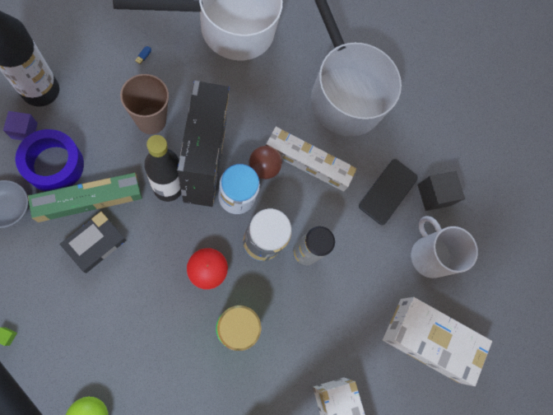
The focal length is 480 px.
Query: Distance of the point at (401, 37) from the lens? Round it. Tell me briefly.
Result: 112 centimetres.
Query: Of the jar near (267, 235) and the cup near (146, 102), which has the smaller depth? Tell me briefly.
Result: Pretty sure it's the jar.
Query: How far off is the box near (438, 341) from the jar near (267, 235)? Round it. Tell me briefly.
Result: Around 38 centimetres, point to point.
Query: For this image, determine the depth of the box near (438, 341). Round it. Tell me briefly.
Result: Looks like 89 centimetres.
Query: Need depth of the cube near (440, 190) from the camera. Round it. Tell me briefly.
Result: It's 97 centimetres away.
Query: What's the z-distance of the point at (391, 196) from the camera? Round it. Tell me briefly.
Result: Somewhere near 101 centimetres.
